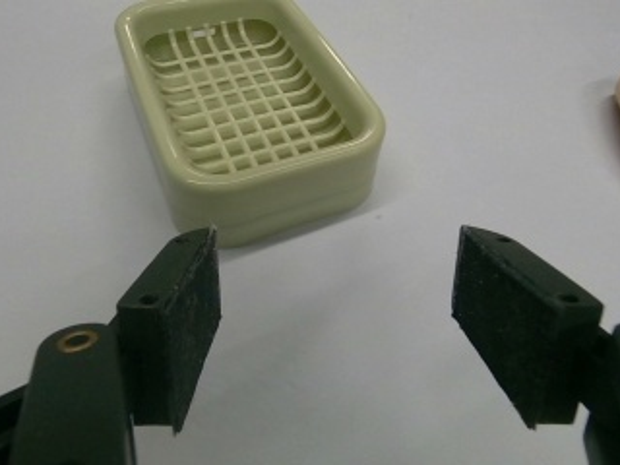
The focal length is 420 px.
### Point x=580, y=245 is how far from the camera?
approx. 0.175 m

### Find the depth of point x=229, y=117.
approx. 0.174 m

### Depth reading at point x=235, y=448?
approx. 0.120 m

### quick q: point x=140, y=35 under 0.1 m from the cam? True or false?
false

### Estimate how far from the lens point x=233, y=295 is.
approx. 0.147 m

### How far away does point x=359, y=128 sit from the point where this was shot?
approx. 0.163 m

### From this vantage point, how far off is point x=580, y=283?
approx. 0.164 m

